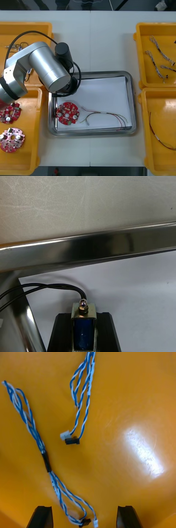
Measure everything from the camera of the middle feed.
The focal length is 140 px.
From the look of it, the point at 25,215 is 8 cm from the camera.
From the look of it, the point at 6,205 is 8 cm from the camera.
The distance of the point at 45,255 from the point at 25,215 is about 4 cm.
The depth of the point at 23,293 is 10 cm.
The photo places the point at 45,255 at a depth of 7 cm.
